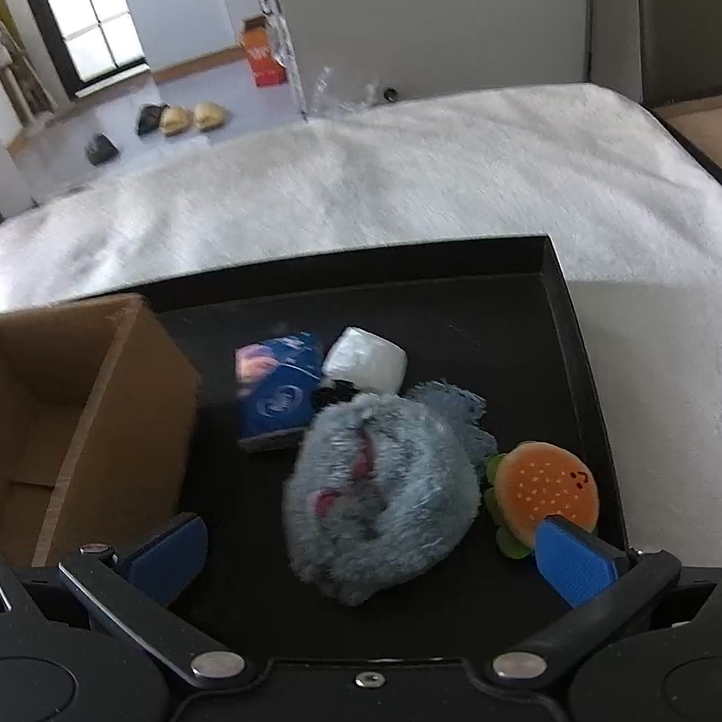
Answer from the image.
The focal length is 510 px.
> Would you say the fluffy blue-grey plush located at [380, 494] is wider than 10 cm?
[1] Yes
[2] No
2
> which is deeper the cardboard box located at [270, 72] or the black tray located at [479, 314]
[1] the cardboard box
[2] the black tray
1
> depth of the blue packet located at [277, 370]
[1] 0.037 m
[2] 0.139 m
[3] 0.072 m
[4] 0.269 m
4
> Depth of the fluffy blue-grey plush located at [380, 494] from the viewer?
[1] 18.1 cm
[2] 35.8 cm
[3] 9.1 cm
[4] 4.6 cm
1
